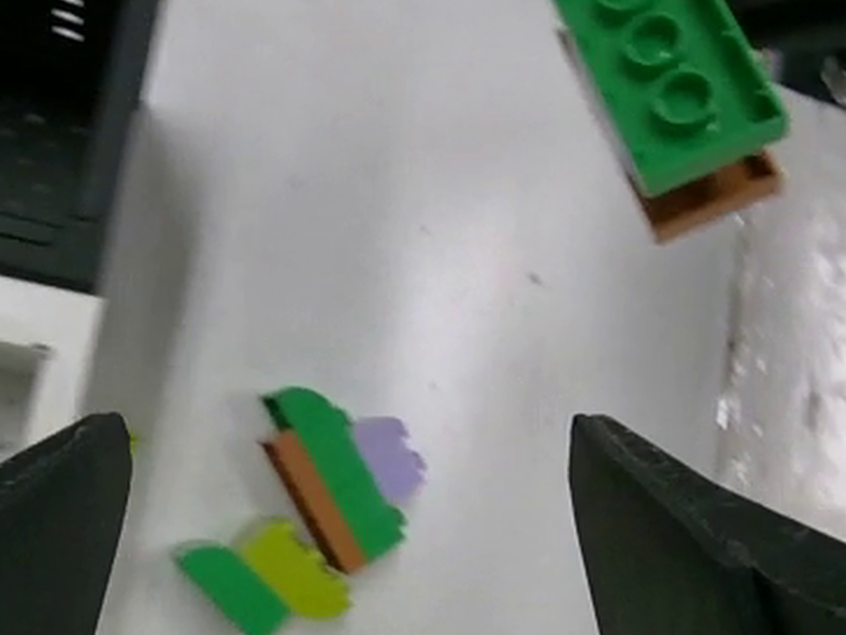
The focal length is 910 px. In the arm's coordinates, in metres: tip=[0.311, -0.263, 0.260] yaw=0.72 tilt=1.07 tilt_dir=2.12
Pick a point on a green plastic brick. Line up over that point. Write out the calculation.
Green plastic brick: at (684, 91)
Spot straight below the gripper: (198, 465)
Offset right in the picture ≈ 0.078 m
Offset up in the picture ≈ 0.074 m
Picture right, in the arm's axes = (cos(yaw), sin(yaw)) = (cos(0.72), sin(0.72)) = (0.752, 0.659)
Picture up, in the arm's axes = (-sin(yaw), cos(yaw)) = (-0.659, 0.752)
Move = offset right · picture right + offset up · picture up = 0.078 · (0.752, 0.659) + 0.074 · (-0.659, 0.752) = (0.010, 0.107) m
Goal = tip + move = (0.311, -0.263) + (0.010, 0.107) = (0.321, -0.156) m
Distance to move = √(0.010² + 0.107²) = 0.107 m
Lined up before the move (within 0.02 m)? 0.107 ≥ 0.02, so no
